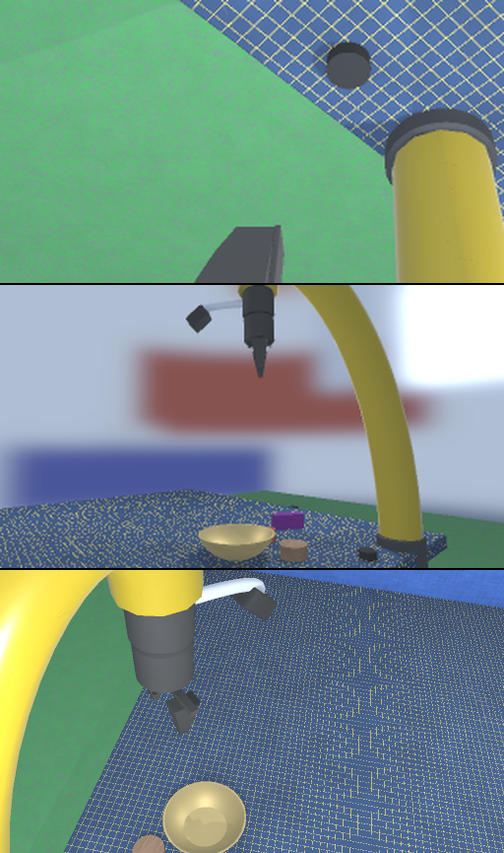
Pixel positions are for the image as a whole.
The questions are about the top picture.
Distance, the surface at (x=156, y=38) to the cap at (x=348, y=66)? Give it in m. 0.934 metres
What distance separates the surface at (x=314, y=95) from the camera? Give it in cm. 53.5 centimetres
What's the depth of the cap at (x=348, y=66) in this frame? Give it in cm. 49.7 centimetres
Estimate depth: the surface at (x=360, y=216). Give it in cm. 164.8 centimetres
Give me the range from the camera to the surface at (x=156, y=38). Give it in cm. 138.7 centimetres
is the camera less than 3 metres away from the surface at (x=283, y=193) yes
